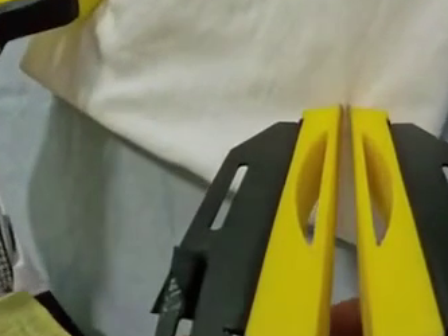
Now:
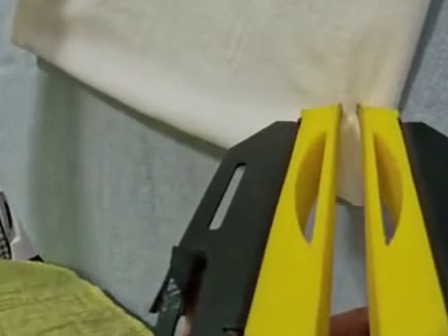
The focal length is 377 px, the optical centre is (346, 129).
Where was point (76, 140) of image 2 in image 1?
[93, 180]
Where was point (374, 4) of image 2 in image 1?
[412, 57]
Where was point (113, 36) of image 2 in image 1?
[136, 79]
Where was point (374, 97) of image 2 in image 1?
hidden
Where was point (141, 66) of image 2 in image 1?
[167, 111]
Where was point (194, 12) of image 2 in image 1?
[223, 59]
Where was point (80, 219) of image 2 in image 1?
[96, 260]
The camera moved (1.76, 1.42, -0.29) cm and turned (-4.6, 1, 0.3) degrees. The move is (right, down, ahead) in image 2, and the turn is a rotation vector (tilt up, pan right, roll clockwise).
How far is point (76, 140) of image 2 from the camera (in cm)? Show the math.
In image 1: (93, 180)
Lens distortion: too large to triangulate
Depth by eye: about 30.7 cm
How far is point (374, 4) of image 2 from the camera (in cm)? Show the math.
In image 1: (412, 57)
Lens distortion: small
With the camera's turn undone = (412, 57) rotated by (4.6, -1, -0.3) degrees = (406, 25)
Parallax in x = 406 - 374 = 32 px
Pixels from centre = 406 - 346 = 60 px
Depth = (focal length * move right - pixels from centre * move ahead) / parallax = (377 * 1.76 - 60 * (-0.29)) / 32 = (663.52 - (-17.4)) / 32 = 680.92 / 32 = 21.3 cm
